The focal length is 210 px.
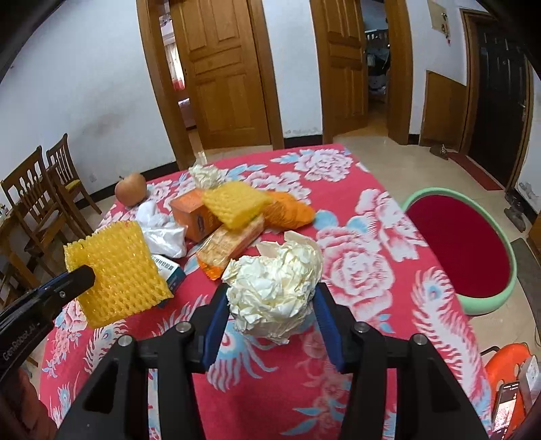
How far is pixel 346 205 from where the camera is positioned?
26.4 centimetres

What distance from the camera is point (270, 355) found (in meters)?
0.15

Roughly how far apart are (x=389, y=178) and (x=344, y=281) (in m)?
1.41

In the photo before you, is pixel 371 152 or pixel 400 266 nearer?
pixel 400 266

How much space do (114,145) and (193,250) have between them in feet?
6.67

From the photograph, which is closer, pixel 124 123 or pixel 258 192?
pixel 258 192

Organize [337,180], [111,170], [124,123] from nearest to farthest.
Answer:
[337,180], [124,123], [111,170]

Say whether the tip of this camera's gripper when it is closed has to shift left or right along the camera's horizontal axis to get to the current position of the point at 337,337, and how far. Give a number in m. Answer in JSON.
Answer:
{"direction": "right", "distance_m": 0.025}

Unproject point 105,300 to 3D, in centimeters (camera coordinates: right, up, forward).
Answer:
(-13.3, -5.2, 12.1)

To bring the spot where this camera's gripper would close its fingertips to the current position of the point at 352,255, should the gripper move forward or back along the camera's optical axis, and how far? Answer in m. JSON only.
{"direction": "forward", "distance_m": 0.076}

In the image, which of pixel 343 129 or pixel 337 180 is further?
pixel 343 129

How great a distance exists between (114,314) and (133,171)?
6.912 feet

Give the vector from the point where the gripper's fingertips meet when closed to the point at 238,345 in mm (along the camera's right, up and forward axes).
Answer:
(-28, -55, 26)

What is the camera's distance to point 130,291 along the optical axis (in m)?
0.13

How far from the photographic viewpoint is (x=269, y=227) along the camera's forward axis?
0.825ft

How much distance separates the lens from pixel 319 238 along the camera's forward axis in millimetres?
229

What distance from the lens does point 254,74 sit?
138.6cm

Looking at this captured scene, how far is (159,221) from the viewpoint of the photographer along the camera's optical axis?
242 mm

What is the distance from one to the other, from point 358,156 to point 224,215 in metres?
1.68

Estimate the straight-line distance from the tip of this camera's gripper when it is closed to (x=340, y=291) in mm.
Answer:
81

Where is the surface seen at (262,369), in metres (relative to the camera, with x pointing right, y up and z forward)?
(-0.007, -0.105, 0.138)

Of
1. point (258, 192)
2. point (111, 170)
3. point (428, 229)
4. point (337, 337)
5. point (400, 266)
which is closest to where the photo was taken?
point (337, 337)

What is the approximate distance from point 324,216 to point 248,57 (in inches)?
71.65

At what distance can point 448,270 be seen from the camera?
35.0cm

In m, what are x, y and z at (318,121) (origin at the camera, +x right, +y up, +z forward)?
(0.406, 0.984, 1.563)

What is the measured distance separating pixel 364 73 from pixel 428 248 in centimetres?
249.9

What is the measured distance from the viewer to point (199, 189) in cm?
25.0
